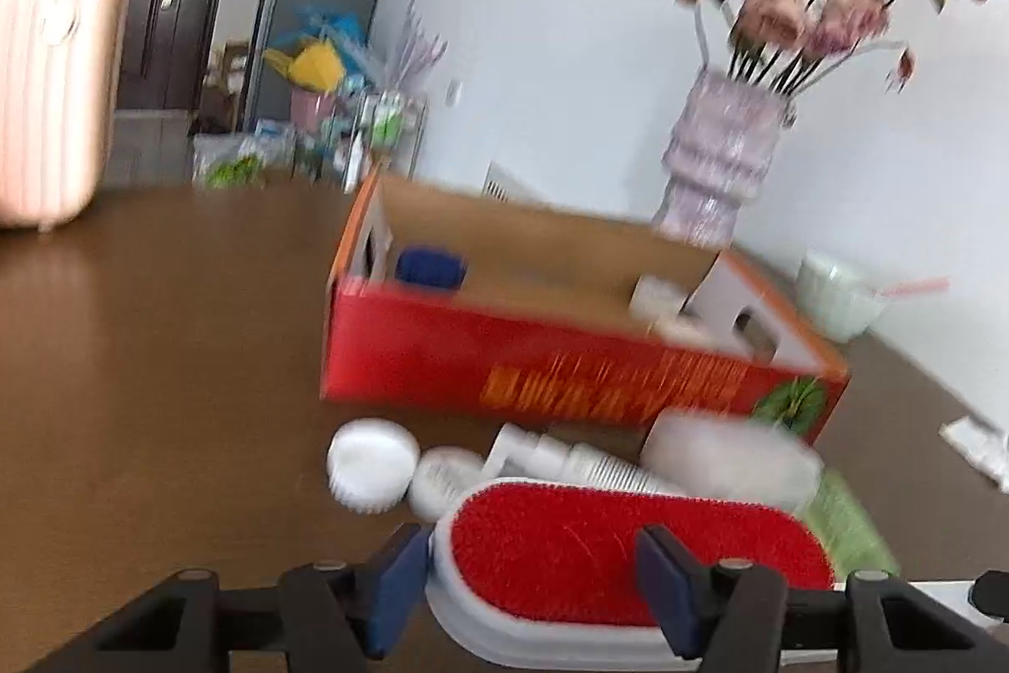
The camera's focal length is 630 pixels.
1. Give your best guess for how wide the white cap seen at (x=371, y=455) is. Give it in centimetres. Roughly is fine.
~4cm
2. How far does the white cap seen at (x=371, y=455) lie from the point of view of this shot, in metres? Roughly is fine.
~0.28m
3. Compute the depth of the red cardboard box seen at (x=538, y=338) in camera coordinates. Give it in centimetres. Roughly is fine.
~33cm
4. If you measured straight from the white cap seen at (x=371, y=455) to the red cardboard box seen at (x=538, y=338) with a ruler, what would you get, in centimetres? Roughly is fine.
~11cm
